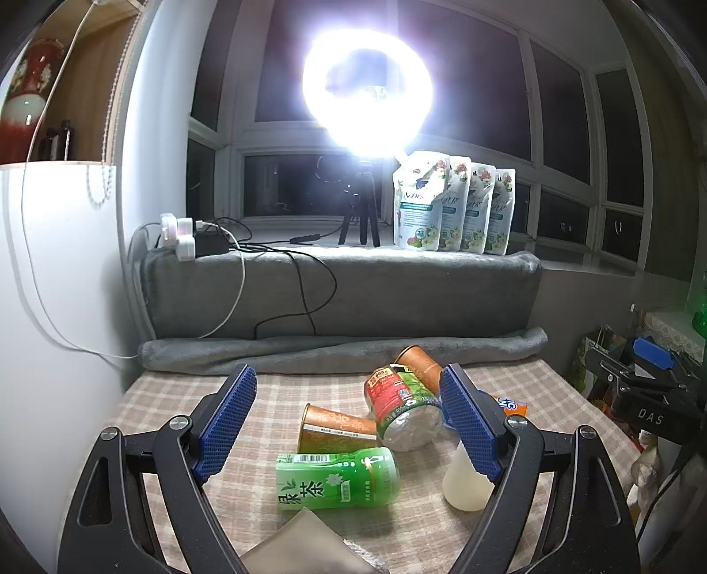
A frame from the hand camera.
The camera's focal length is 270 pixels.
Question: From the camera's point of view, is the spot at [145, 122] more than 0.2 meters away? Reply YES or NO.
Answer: YES

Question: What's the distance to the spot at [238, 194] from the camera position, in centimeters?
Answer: 109.6 centimeters

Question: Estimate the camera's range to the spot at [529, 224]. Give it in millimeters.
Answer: 1304 millimeters

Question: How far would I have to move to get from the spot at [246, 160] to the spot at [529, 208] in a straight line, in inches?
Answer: 60.6 inches

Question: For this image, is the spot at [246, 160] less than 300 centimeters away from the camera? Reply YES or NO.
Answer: YES

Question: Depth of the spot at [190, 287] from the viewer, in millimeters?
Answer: 434 millimeters

